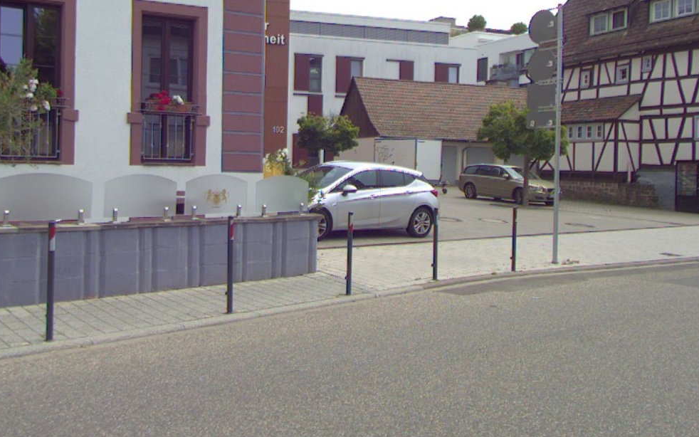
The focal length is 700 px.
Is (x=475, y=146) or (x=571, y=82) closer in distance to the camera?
(x=571, y=82)

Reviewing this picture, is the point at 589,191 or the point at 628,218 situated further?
the point at 589,191

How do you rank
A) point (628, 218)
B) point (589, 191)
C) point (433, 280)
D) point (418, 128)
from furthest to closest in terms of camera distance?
point (418, 128) > point (589, 191) > point (628, 218) > point (433, 280)

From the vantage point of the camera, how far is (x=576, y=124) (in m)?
32.7

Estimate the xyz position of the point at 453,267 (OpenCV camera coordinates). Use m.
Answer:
(1.50, 0.68, 10.85)

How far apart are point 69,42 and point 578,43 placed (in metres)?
28.8

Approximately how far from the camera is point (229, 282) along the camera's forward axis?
878 cm

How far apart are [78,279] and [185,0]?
5145 mm

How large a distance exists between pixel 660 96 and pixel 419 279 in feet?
78.8

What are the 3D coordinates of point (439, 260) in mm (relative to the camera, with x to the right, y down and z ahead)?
(1353, 606, 11305)

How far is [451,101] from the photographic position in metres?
44.1

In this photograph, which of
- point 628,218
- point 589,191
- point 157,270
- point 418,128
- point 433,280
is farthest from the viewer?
point 418,128

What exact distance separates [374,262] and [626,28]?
2558 cm

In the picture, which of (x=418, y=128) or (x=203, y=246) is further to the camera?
(x=418, y=128)

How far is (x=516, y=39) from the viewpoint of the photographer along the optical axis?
72.8m

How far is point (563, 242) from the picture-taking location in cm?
1476

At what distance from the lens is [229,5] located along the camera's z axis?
36.9ft

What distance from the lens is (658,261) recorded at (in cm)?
1315

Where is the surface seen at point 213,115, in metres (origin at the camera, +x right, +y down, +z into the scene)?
(-2.23, -1.62, 11.22)

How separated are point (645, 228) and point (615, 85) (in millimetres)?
15524

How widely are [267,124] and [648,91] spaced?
53.8 feet

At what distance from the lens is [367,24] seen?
57.0 meters

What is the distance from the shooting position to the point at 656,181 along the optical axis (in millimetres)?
30541
